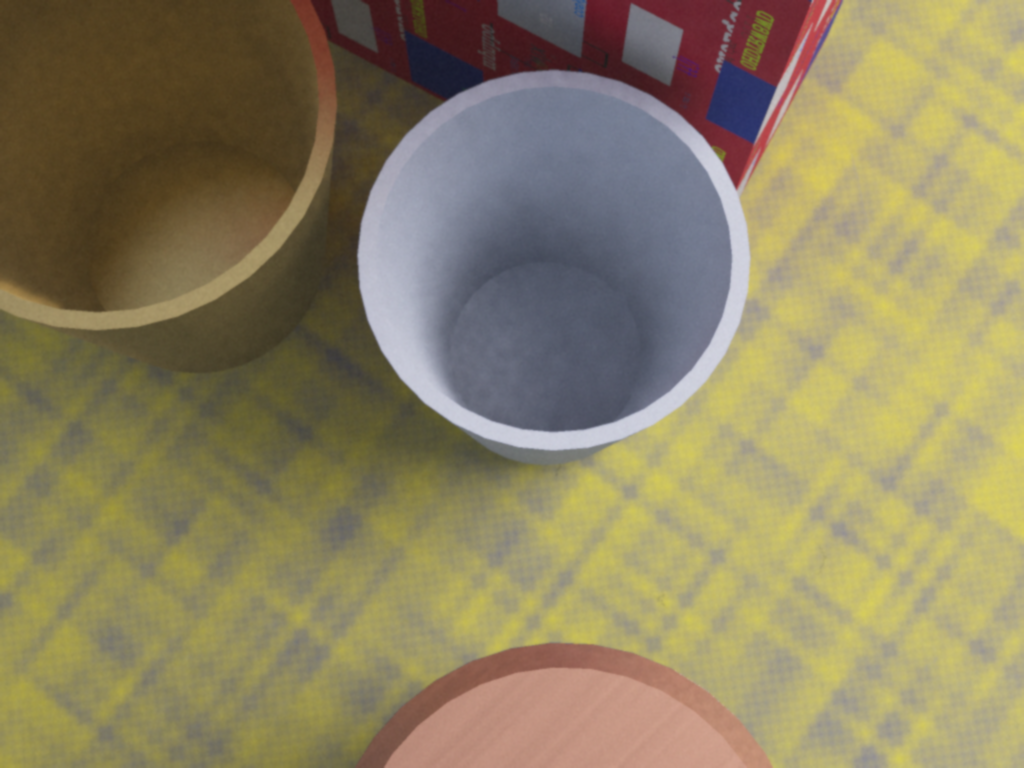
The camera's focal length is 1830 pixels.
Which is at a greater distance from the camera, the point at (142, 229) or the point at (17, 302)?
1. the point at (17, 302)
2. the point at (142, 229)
2
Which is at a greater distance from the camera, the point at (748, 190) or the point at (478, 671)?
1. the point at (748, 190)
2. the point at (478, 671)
1
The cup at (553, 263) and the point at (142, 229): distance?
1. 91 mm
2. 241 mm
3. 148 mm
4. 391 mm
1
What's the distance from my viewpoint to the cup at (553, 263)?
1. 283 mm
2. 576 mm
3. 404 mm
3
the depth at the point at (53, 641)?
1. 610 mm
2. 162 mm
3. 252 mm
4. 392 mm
4
